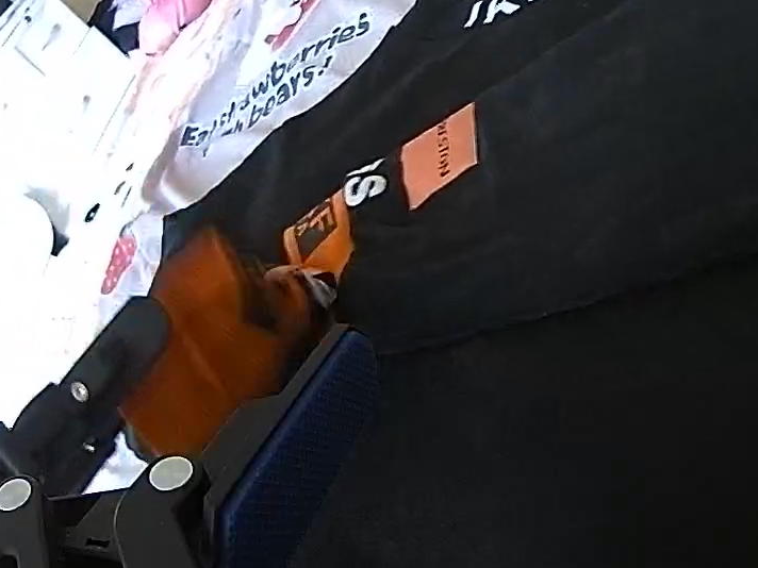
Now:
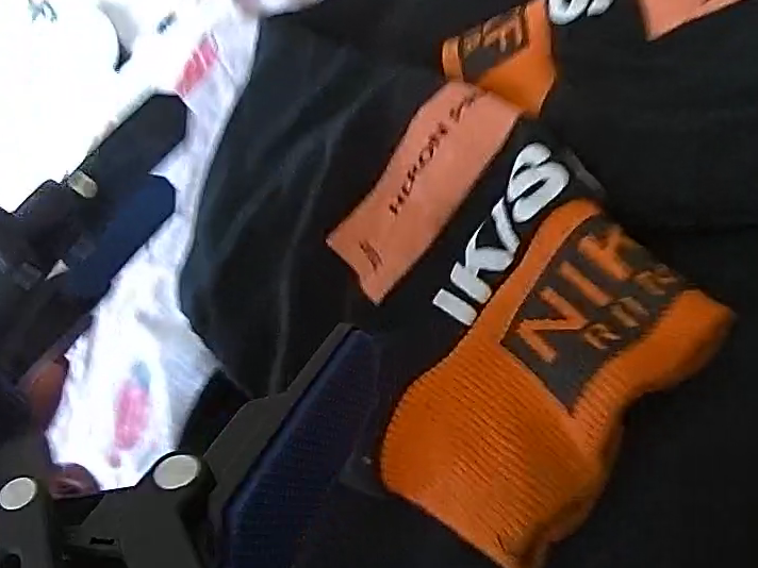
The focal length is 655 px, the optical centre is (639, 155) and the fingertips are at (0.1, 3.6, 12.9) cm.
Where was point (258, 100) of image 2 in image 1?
[168, 288]
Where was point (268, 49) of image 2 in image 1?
[172, 241]
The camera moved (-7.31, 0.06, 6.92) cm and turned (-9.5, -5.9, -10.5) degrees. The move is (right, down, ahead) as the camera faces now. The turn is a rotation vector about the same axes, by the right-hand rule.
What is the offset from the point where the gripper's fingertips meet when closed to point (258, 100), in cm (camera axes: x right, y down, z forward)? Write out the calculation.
Match in image 1: (168, 288)
Lens distortion: too large to triangulate
Depth by eye ≈ 27.1 cm
Right of the camera ≈ -18.0 cm
Down from the camera ≈ -2.6 cm
From the fingertips = (right, down, depth) - fingertips = (-18.0, -2.6, 27.1) - (0.1, 3.6, 12.9) = (-18.1, -6.2, 14.2) cm
Would the fingertips close on that exact spot? no
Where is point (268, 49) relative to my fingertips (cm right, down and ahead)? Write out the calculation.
Match in image 1: (172, 241)
Lens distortion: too large to triangulate
Depth by eye ≈ 28.8 cm
Right of the camera ≈ -18.6 cm
Down from the camera ≈ -5.3 cm
From the fingertips = (right, down, depth) - fingertips = (-18.6, -5.3, 28.8) - (0.1, 3.6, 12.9) = (-18.7, -8.9, 15.9) cm
Would the fingertips close on that exact spot? no
